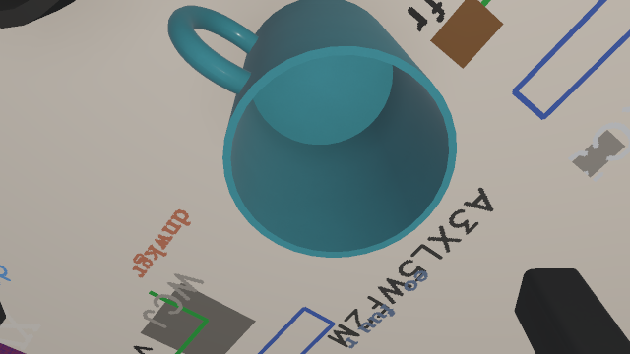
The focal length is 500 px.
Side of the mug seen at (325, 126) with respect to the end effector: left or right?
Right

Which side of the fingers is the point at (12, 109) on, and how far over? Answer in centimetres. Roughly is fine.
Left: 16cm

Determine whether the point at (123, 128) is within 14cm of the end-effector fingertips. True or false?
False

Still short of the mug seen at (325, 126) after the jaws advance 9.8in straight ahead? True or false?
False

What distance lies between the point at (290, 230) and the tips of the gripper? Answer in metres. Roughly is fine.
0.11m

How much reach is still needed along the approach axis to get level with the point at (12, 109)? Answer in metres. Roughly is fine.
0.19m

